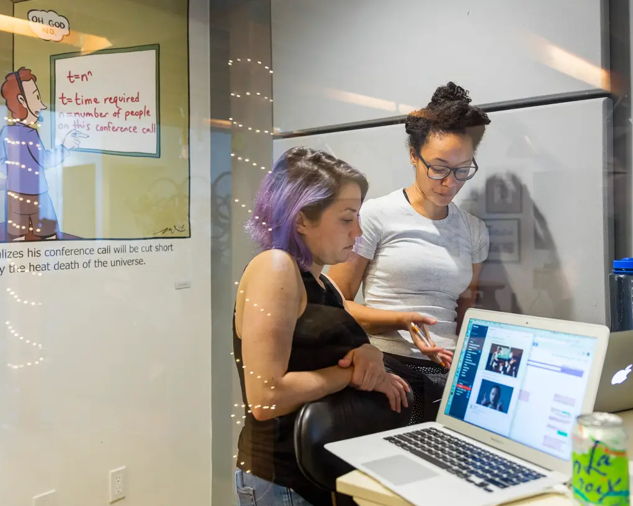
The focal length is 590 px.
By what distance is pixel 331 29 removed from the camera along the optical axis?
197 cm

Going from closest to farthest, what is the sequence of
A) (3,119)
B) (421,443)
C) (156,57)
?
1. (421,443)
2. (3,119)
3. (156,57)

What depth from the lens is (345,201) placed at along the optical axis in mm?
1837

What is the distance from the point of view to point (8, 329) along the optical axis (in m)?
1.84

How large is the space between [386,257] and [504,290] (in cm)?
34

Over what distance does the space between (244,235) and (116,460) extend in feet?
3.03

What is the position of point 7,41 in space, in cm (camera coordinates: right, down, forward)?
(-95, -65, 180)

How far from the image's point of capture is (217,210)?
7.58 ft

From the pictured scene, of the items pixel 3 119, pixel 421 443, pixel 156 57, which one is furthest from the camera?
pixel 156 57

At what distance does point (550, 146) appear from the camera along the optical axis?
158cm

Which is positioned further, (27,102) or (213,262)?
(213,262)

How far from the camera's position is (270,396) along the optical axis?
5.80 ft

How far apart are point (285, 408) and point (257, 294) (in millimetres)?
348

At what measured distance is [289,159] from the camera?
6.58ft

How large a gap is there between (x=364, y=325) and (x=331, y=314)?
0.35 ft

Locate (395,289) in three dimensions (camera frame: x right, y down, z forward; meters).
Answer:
(0.23, 0.11, 1.76)

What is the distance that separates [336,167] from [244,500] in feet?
3.62

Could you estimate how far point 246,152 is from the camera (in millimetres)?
2201

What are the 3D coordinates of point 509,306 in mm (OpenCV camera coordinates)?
(530, 147, 1646)

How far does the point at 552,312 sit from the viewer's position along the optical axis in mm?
1573

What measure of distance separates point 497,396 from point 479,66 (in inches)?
35.4

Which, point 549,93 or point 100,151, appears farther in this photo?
point 100,151

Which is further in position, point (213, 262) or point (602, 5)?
point (213, 262)
